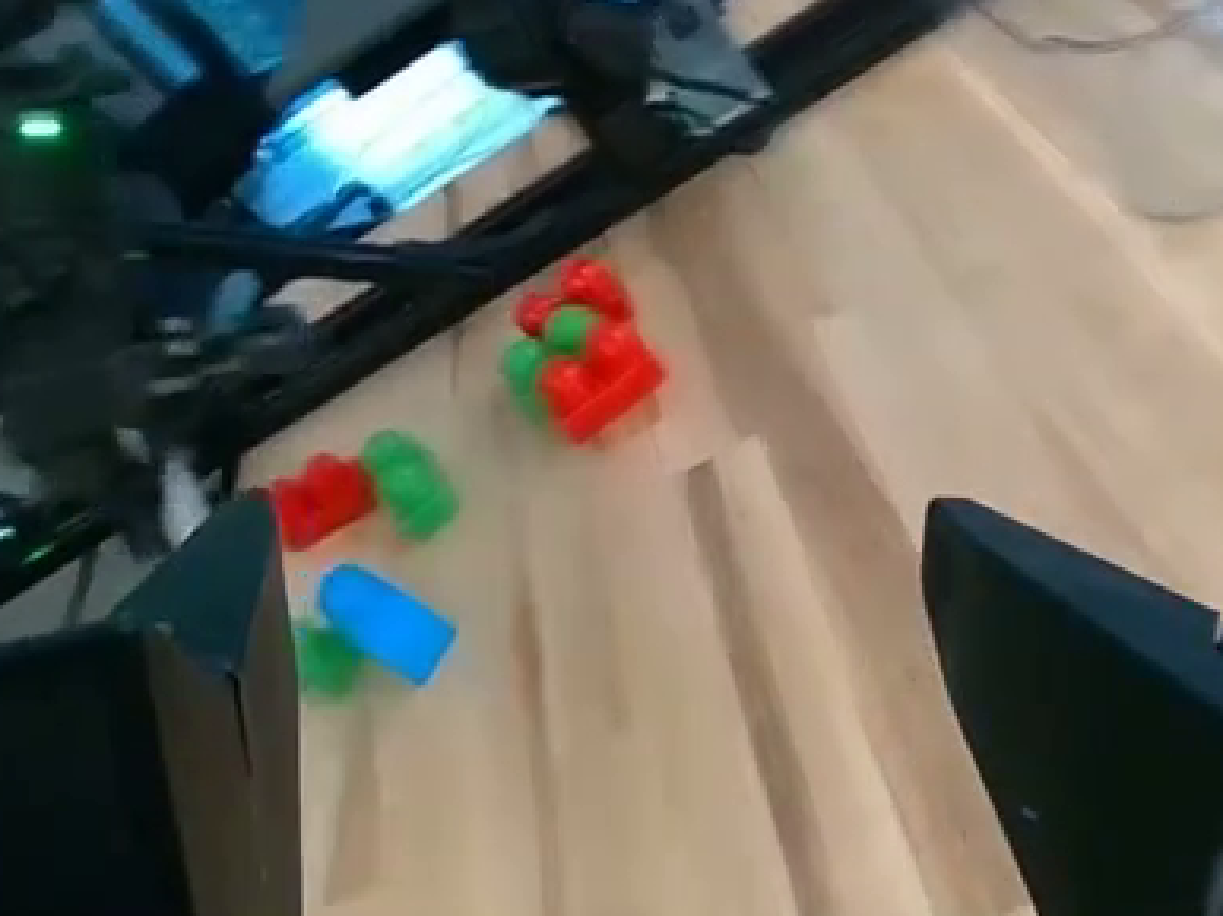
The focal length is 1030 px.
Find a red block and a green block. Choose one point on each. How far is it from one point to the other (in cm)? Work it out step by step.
Red block: at (594, 388), depth ≈ 53.9 cm
Green block: at (410, 483), depth ≈ 56.3 cm
Gap in the image plane ≈ 11.4 cm
Depth gap = 56.3 − 53.9 = 2.4 cm
Straight-line distance = √(gap in the image plane² + depth gap²) = √(11.4² + 2.4²) = 11.6 cm
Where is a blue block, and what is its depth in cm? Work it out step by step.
Location: (391, 625)
Edge pixels: (321, 580), (442, 661)
Span in the image = √((442 − 321)² + (661 − 580)²) = 146 px
Real span ≈ 7.0 cm
Distance = focal length × real span / span in the image = 1030 × 7.0 / 146 = 49.4 cm
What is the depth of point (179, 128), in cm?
243.8
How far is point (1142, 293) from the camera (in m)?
0.423
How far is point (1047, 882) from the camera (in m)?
0.082
